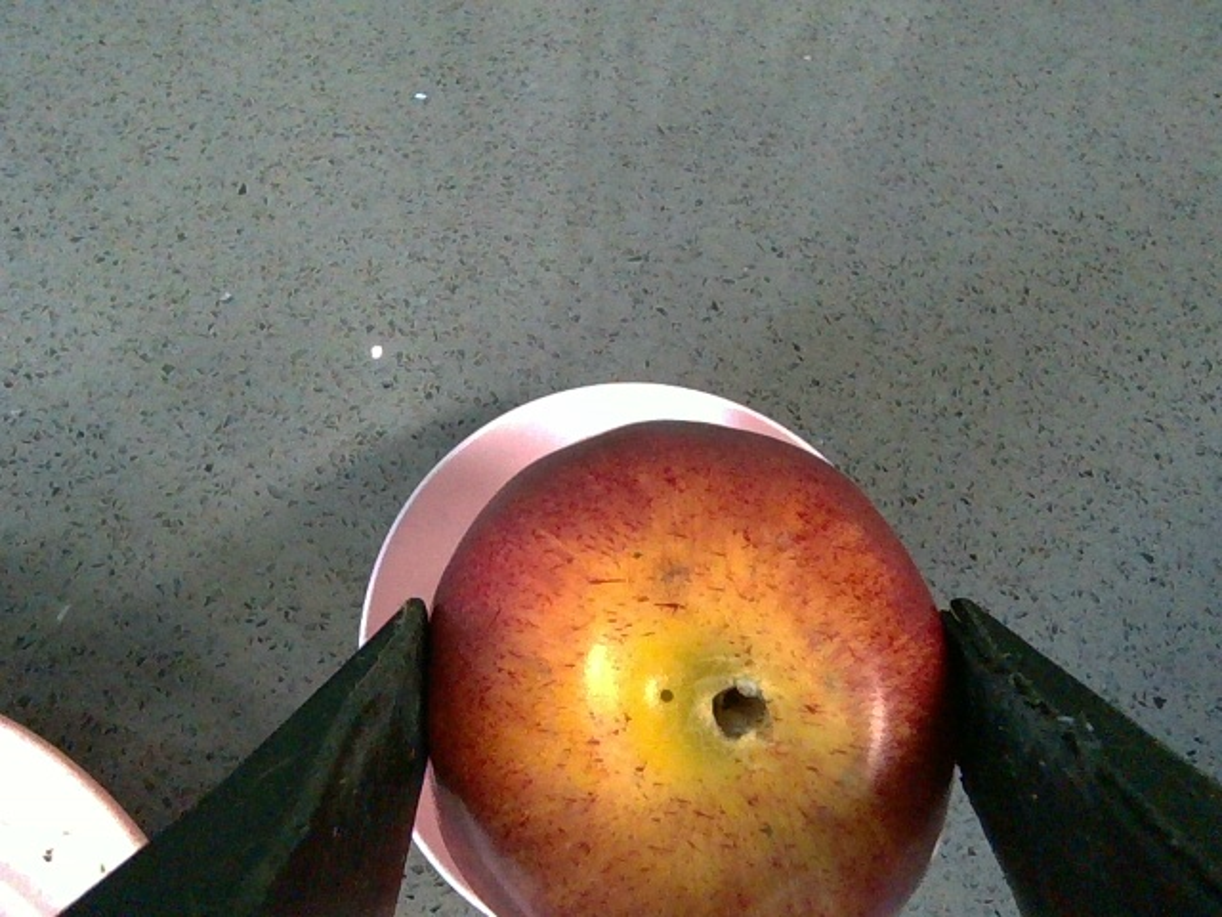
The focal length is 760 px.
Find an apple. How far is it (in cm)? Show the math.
Position in the image: (690, 711)
Edge pixels: (430, 669), (946, 669)
Span in pixels = 946 - 430 = 516 px
True span ~ 6.0 cm
Depth = focal length * true span / span in pixels = 760 * 6.0 / 516 = 8.8 cm
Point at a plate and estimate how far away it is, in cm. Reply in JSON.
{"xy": [451, 495], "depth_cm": 16.7}
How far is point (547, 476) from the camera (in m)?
0.096
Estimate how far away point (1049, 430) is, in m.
0.246
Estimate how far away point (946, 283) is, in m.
0.270
